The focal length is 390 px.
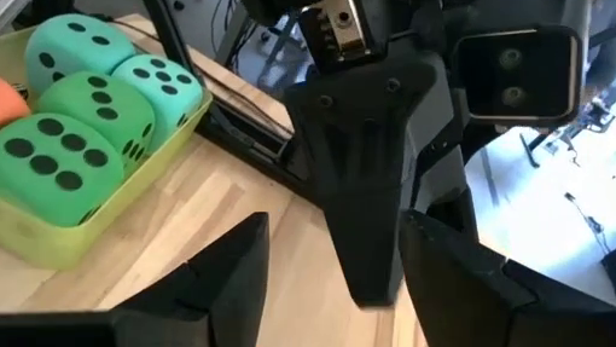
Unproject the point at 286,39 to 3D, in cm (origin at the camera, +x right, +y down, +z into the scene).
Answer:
(-15.9, -99.9, 290.6)

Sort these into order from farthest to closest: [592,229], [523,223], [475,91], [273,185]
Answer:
[592,229] → [523,223] → [273,185] → [475,91]

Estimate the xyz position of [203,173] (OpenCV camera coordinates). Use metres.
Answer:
(-0.123, 0.000, 0.459)

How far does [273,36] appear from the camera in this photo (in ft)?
9.580

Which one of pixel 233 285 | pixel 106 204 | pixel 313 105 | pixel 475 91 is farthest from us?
pixel 106 204

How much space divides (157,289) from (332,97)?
0.095m

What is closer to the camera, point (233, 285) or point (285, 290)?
point (233, 285)

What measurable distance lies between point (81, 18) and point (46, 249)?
25.9cm

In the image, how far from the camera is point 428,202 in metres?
0.158

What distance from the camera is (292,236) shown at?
458 mm

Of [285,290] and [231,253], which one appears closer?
[231,253]

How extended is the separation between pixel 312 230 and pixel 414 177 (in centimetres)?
33.9

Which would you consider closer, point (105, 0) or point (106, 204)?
point (106, 204)

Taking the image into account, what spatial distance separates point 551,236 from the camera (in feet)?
9.596

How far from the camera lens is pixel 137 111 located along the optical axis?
0.356m

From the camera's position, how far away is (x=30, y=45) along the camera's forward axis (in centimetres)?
37.6

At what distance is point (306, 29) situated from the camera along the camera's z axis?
144 mm

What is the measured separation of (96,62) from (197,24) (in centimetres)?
244.5

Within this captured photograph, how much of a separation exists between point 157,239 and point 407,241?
1.044ft

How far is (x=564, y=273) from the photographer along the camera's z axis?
2.608 metres

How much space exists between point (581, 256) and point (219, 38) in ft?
10.032

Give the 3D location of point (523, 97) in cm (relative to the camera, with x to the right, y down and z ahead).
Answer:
(9.0, -3.2, 16.4)

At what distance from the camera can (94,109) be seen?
327 millimetres
